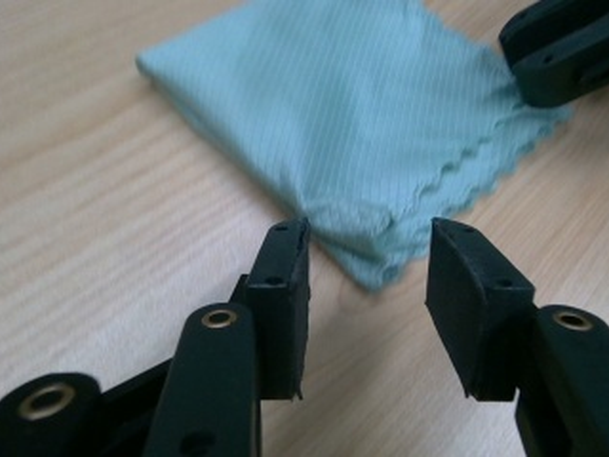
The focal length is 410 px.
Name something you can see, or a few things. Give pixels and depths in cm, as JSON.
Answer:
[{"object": "cloth", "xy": [345, 115], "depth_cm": 16.2}]

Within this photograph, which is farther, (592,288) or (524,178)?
(524,178)

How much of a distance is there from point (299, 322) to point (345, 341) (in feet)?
0.148

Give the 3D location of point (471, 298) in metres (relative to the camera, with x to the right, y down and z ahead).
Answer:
(0.031, 0.013, 0.074)

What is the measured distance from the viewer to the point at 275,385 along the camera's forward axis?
0.254 ft

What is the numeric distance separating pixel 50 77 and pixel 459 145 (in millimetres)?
162

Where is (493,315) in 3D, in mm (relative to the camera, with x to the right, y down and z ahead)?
(32, 15, 69)

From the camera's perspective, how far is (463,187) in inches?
5.88

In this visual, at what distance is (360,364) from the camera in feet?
0.391

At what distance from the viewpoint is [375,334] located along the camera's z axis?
0.124 m

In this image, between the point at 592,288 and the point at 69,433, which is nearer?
the point at 69,433

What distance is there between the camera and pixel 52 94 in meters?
0.163

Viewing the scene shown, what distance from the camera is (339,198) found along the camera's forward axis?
0.139 meters

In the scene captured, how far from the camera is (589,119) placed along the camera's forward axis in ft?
0.556

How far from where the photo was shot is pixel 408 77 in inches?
6.96

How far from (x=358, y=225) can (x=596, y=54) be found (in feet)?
0.335

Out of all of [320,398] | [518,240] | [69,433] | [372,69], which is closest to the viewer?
[69,433]

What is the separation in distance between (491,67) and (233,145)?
0.120 metres
